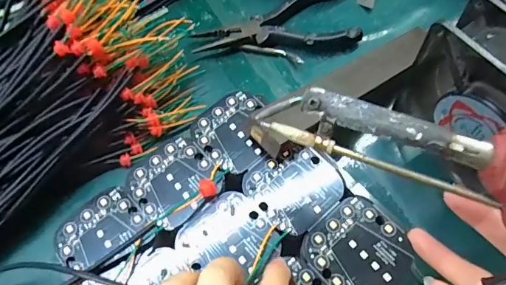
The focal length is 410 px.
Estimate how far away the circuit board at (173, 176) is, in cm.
27.0
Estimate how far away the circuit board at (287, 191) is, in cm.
26.3
